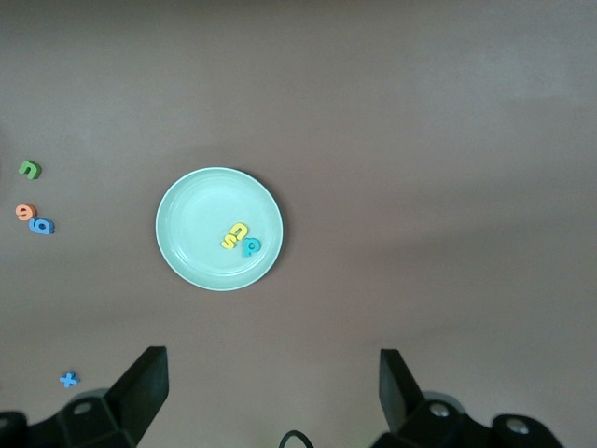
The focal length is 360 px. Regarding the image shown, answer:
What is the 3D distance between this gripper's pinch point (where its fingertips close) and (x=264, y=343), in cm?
49.9

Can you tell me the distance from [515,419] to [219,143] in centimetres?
53.0

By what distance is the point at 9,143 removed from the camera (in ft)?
1.82

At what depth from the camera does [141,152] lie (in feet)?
1.84

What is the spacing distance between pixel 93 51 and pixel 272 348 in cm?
55.1

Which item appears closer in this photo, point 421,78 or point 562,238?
point 421,78

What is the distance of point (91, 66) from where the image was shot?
532 millimetres

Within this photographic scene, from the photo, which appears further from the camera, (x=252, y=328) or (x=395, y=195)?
(x=252, y=328)

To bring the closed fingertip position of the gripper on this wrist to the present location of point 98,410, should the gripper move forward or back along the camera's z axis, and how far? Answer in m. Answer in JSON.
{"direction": "back", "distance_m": 0.058}

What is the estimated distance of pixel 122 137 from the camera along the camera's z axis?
1.822 ft

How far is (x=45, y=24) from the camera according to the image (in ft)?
1.70

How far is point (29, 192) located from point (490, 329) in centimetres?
81.1

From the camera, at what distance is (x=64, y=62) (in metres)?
0.53

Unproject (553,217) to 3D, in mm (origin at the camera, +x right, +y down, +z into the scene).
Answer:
(423, -13, 598)

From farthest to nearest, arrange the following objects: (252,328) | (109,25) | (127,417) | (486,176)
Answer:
1. (252,328)
2. (486,176)
3. (109,25)
4. (127,417)

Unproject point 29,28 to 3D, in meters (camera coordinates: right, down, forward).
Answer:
(-0.393, -0.285, 0.519)

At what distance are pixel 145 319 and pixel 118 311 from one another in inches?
1.95

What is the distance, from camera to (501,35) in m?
0.53

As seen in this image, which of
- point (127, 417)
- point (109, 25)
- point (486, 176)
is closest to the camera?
point (127, 417)

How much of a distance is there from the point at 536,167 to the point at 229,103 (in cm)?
49.9

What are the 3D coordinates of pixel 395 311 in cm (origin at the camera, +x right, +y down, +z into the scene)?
(16.4, 14.9, 62.8)

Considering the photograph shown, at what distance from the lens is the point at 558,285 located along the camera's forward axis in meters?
0.62

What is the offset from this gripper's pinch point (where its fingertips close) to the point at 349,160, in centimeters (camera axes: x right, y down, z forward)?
(8.7, -16.3, 40.6)

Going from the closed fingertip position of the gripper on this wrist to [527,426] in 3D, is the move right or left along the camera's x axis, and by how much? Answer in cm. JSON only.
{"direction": "right", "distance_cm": 7.1}

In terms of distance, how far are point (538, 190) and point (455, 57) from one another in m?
0.26

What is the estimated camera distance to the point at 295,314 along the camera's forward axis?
62.6 cm
